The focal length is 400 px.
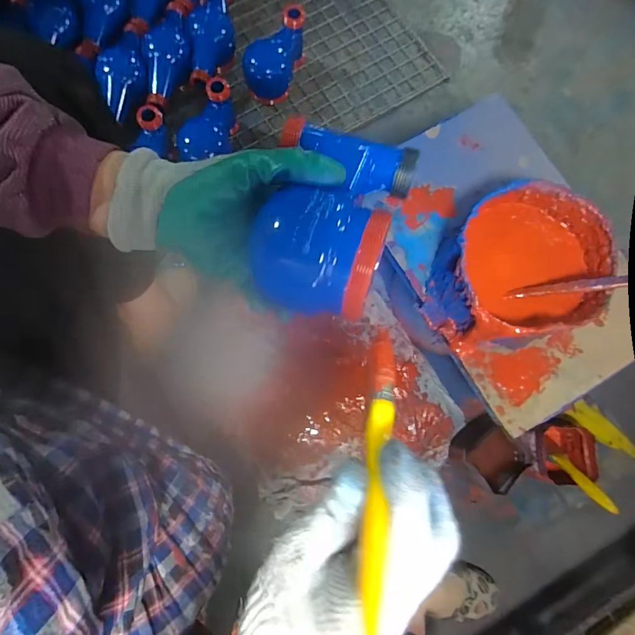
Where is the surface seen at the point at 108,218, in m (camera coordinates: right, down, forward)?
(-0.144, -0.068, 0.273)

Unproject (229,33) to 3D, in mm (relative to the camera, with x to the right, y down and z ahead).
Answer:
(-173, -556, 778)

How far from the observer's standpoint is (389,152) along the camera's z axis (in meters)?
0.307

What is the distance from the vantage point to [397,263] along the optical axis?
0.501 m

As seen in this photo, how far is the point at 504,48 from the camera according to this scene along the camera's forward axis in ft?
2.789

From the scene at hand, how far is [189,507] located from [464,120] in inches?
22.66

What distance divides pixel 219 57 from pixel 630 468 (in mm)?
1062

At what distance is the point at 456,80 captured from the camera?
838 mm

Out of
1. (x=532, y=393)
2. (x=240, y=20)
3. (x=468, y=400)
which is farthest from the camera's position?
(x=240, y=20)

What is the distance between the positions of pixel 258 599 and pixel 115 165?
0.902ft

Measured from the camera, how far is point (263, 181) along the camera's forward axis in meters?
0.264

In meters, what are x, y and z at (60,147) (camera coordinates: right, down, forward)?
(-0.165, -0.109, 0.255)

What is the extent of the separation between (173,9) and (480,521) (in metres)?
1.108

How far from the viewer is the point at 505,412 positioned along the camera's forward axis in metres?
0.455

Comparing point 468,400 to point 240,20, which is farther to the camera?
point 240,20

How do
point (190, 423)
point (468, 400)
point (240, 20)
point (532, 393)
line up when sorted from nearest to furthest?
point (532, 393), point (190, 423), point (468, 400), point (240, 20)

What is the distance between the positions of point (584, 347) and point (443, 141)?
31.5 centimetres

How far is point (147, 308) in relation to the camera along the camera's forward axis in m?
0.635

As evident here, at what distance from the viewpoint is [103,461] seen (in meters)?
0.318

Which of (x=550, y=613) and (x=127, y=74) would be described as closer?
(x=550, y=613)

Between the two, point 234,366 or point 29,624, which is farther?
point 234,366

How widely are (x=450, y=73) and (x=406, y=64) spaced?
0.304 ft

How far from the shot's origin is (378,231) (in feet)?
0.870
